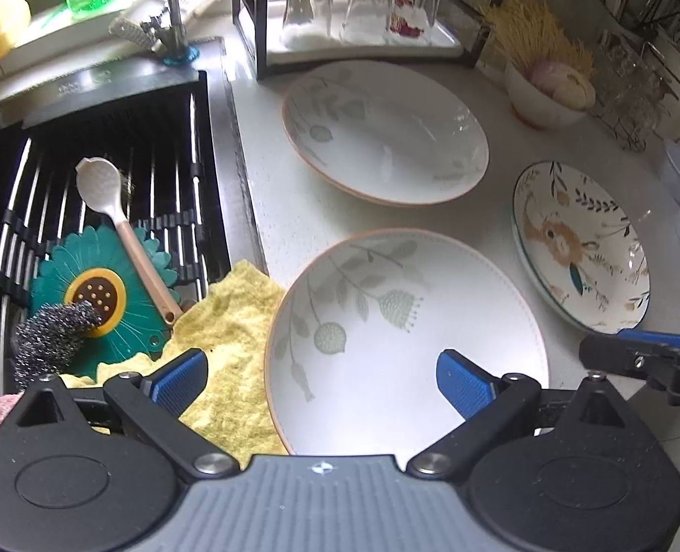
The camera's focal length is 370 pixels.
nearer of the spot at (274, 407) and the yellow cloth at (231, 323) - the spot at (274, 407)
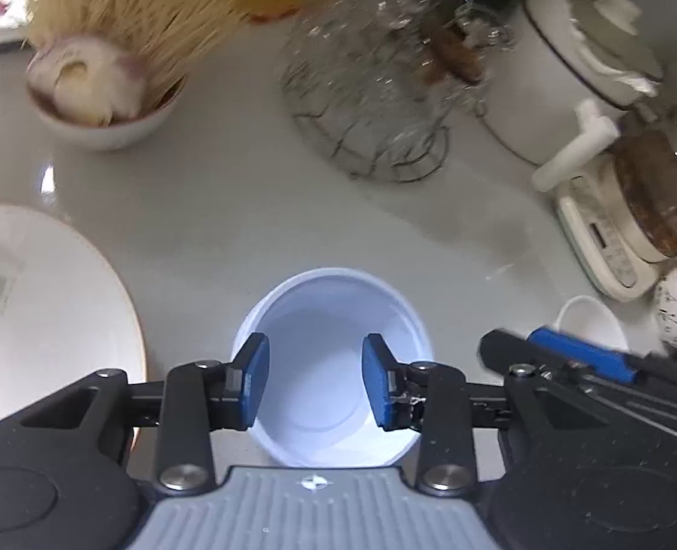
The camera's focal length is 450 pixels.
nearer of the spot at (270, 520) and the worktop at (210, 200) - the spot at (270, 520)
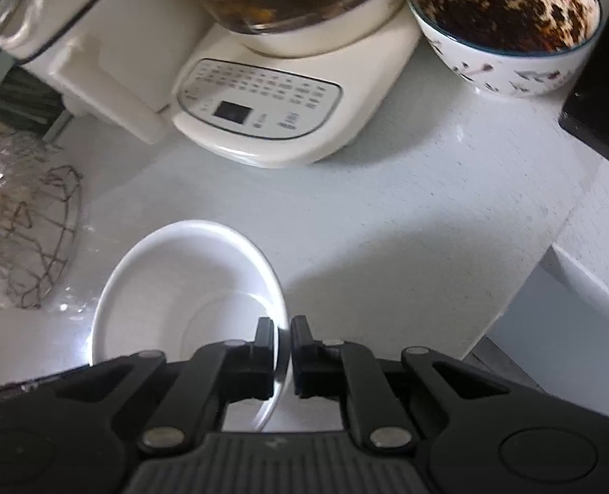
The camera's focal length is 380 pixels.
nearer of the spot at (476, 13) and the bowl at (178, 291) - the bowl at (178, 291)
